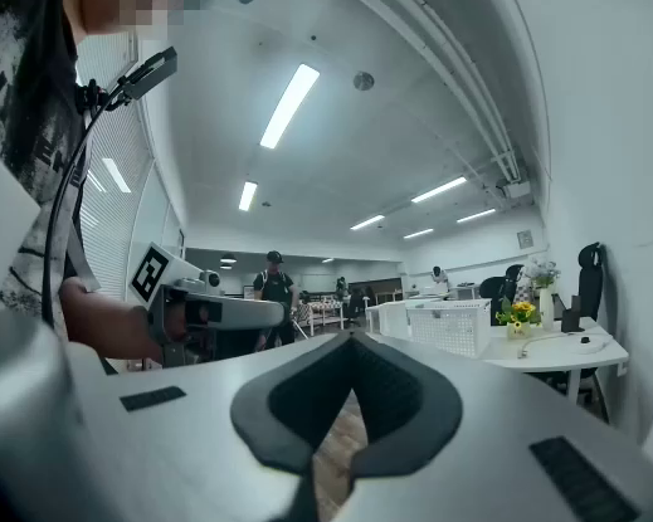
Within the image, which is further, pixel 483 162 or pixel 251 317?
pixel 483 162

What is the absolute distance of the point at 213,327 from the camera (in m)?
0.17

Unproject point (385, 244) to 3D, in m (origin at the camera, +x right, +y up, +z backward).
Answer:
(2.123, 0.569, -6.596)

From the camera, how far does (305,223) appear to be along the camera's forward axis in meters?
6.03

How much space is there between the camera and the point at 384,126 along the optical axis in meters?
2.63

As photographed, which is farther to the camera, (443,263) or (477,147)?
(443,263)

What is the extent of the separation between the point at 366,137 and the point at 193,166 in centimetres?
368.0

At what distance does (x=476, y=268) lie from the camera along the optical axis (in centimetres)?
504.2

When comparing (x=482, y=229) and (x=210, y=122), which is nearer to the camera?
(x=210, y=122)

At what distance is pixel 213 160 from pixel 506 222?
7999 mm

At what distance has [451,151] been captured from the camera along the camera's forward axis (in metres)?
3.00

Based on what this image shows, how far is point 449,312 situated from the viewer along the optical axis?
0.68 metres

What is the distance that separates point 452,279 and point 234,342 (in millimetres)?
6859

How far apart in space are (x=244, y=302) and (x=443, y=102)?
3.52 meters

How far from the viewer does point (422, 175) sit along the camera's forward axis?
3.96 meters

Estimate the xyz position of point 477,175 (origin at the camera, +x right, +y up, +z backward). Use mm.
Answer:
(2947, 1643, -2801)

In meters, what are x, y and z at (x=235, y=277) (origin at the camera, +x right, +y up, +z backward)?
(-2.830, -0.542, -5.791)

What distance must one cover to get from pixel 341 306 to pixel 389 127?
4261mm

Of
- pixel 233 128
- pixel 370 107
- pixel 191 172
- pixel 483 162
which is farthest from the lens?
pixel 191 172

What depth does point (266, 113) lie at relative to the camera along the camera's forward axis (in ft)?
7.84

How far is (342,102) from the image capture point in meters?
2.22

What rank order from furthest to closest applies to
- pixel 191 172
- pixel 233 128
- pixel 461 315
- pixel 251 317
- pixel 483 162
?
pixel 191 172
pixel 483 162
pixel 233 128
pixel 461 315
pixel 251 317

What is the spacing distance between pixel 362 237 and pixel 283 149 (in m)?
4.07
